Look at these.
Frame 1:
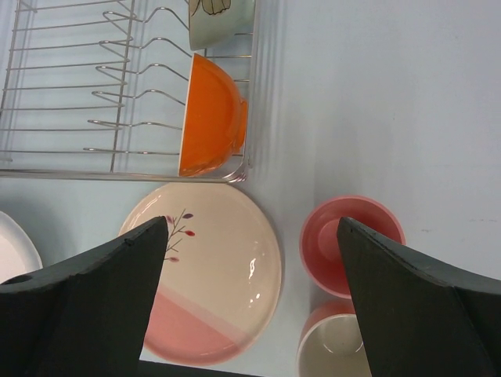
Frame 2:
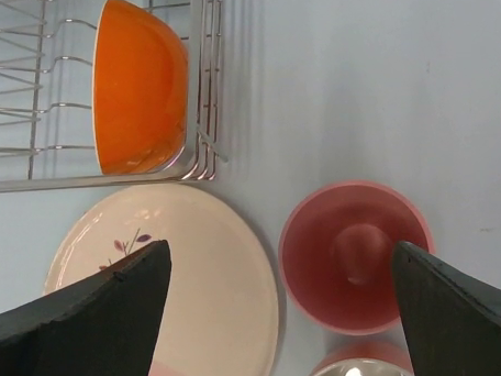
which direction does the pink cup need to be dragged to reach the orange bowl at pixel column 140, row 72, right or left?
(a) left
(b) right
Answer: a
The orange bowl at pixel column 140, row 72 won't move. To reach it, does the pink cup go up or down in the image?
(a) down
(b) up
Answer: b
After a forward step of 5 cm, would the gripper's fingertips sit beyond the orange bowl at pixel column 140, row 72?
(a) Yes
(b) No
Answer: b
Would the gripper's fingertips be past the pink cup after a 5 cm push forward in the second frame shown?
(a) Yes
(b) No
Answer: b
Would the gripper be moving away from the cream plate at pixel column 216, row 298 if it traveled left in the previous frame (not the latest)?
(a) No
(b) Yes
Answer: a
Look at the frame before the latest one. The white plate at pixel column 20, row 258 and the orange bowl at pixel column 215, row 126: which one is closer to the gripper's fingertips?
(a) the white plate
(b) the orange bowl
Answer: b
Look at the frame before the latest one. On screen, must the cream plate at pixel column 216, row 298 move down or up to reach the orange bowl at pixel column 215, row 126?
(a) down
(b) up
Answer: b
